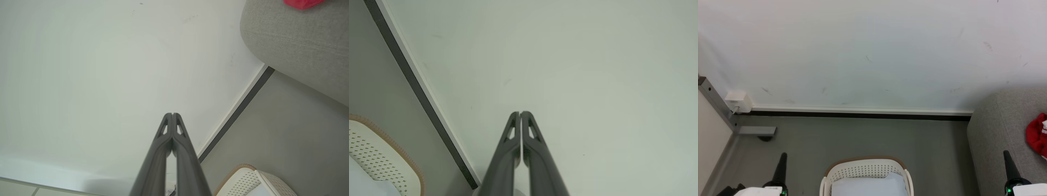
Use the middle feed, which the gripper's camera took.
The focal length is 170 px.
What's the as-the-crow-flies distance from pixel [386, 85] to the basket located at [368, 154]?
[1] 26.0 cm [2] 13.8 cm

1

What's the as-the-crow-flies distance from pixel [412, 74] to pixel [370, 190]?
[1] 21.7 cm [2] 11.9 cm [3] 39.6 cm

3

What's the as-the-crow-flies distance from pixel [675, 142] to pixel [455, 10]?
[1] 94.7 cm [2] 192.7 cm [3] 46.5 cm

1

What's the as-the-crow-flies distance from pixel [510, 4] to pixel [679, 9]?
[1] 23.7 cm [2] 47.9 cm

2

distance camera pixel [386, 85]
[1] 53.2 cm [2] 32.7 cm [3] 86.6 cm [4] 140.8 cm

1

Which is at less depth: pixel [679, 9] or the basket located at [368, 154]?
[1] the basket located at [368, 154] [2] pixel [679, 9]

1

